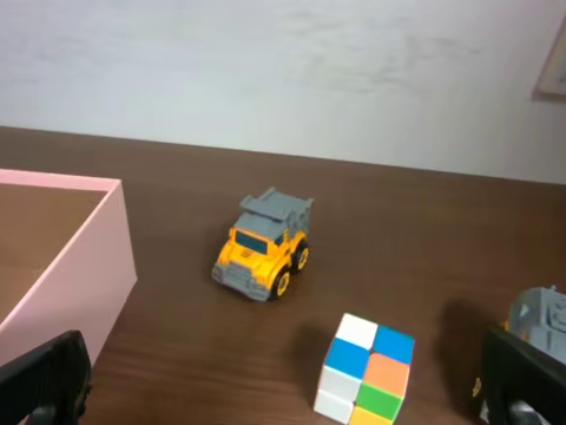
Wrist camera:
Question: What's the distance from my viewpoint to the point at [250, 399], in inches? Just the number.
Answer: 10.3

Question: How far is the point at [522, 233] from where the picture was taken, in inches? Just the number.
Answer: 19.1

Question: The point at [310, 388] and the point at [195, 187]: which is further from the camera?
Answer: point at [195, 187]

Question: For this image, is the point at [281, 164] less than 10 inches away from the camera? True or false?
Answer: false

